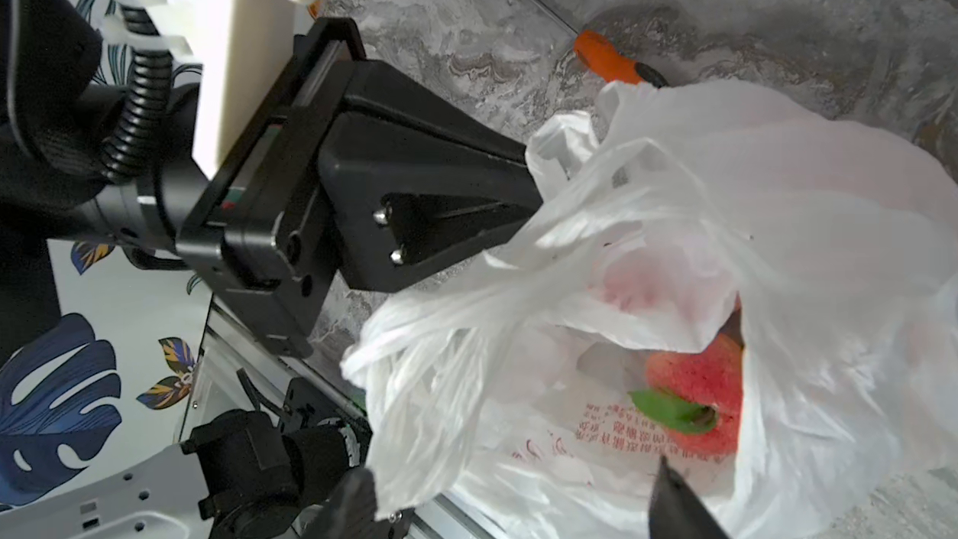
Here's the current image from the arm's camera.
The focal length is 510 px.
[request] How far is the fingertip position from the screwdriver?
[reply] Approx. 34.7 centimetres
